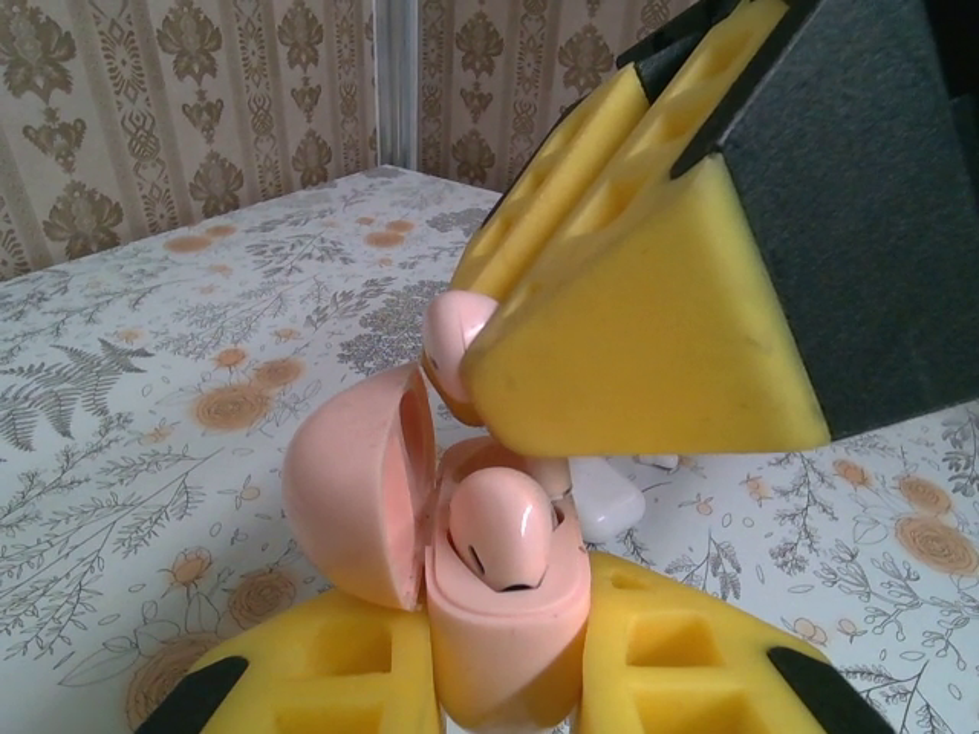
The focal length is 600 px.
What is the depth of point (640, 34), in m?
0.63
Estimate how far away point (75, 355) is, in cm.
39.3
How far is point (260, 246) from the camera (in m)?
0.56
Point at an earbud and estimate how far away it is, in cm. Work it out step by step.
Location: (500, 513)
Edges: (502, 468), (502, 591)
Size in the image = 591 - 468 = 123 px
True size: about 1.4 cm
Depth = focal length * true size / size in the image = 600 * 1.4 / 123 = 6.8 cm
